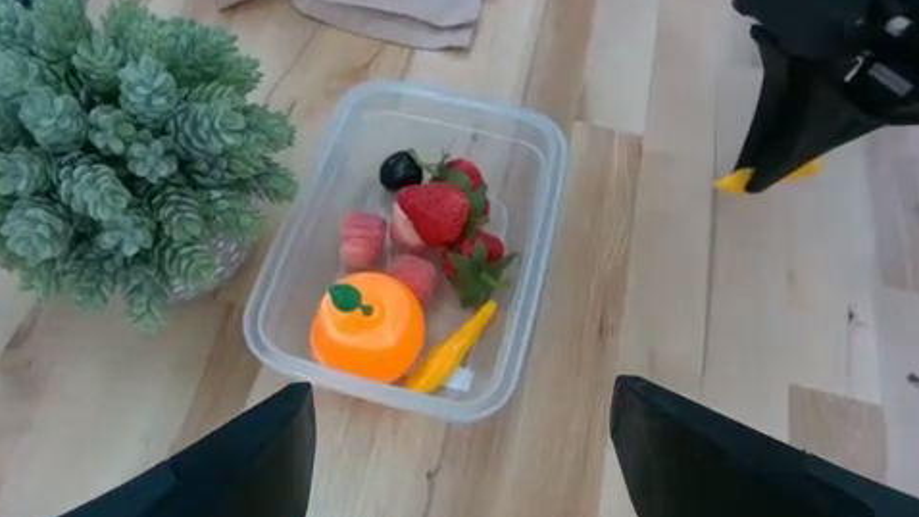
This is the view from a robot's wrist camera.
Q: Determine whether the gripper is lined up with the red toy strawberry at 435,212 to a tolerance of 3cm.
A: Yes.
Q: What side-to-side motion aligns the claw with the green leaf at 345,298, in cm? No need to be exact. Count left as positive.
A: +4
Q: Check whether the small dark round berry at 398,170 sits less than 10cm away from the jaw tips.
A: No.
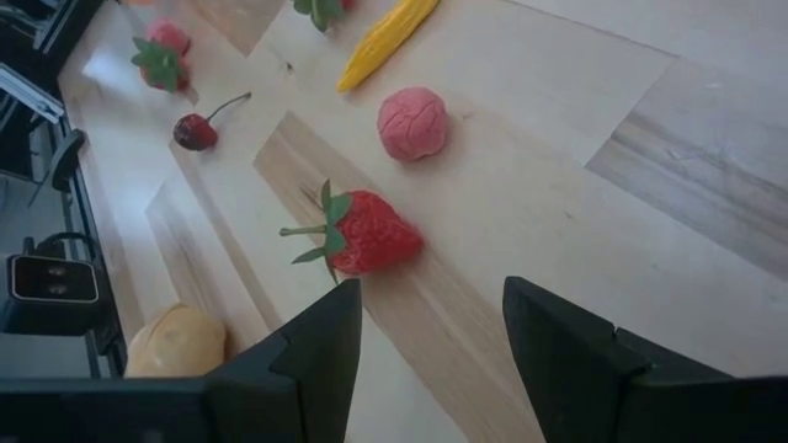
Q: What side-to-side motion aligns the claw with the cherry, in cm? No need to be exact. Positive means left.
A: +13
Q: Check whether the strawberry sits less than 8cm away from the jaw tips.
A: Yes.
